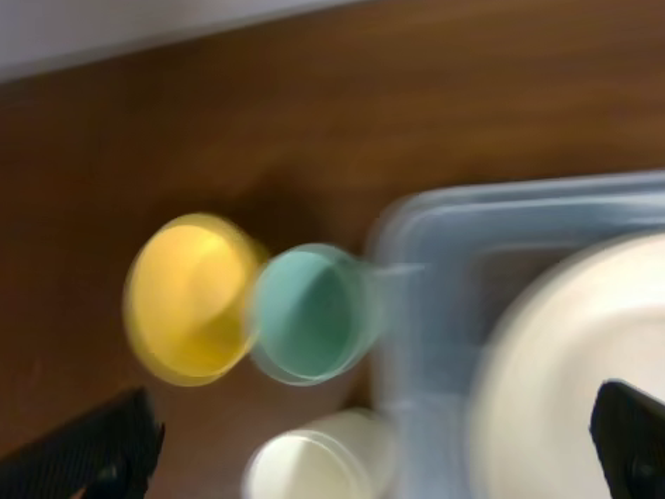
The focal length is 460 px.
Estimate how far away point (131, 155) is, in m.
0.433
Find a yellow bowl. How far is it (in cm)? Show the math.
Pixel: (197, 264)
Endpoints: (178, 383), (201, 214)
Apparent span = √((201 − 178)² + (383 − 214)²) = 171 px
True span ≈ 13.2 cm
Depth = focal length × true span / apparent span = 460 × 13.2 / 171 = 35.5 cm
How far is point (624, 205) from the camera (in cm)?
18.3
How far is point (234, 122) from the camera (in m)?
0.393
